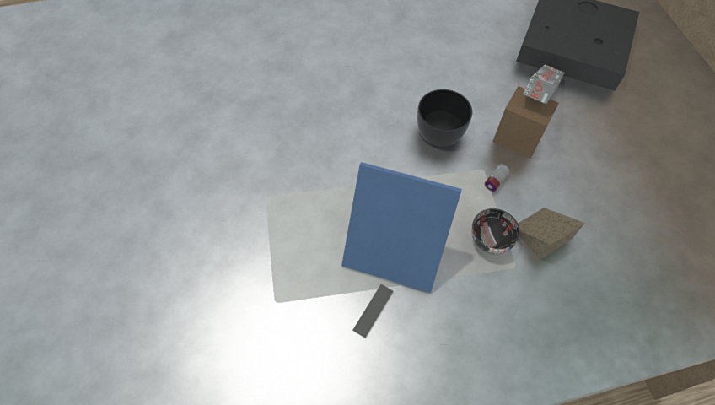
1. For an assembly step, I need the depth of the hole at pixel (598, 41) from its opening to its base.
Approx. 0.8 cm
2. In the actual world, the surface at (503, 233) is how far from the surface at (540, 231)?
Approx. 6.3 cm
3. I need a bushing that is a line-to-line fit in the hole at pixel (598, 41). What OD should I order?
Approx. 2.0 cm
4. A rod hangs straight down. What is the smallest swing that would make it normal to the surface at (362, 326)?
Approx. 0 deg
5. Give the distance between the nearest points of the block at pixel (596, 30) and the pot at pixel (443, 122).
Approx. 21.0 cm
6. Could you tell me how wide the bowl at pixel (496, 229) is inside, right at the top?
Approx. 7.7 cm
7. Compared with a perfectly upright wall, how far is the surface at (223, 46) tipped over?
Approx. 90 deg
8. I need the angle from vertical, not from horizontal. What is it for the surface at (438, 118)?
Approx. 90 deg
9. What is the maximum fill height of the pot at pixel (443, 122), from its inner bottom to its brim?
Approx. 5.5 cm
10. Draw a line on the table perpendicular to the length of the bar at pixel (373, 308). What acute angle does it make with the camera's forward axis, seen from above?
Approx. 59 deg
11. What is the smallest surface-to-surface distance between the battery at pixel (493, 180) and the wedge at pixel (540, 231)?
Approx. 7.3 cm
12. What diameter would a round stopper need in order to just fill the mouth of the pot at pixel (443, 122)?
Approx. 10.0 cm
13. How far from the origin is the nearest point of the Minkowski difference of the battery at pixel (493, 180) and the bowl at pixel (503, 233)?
Approx. 6.1 cm
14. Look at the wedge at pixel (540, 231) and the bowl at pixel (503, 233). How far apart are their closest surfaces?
Approx. 1.7 cm
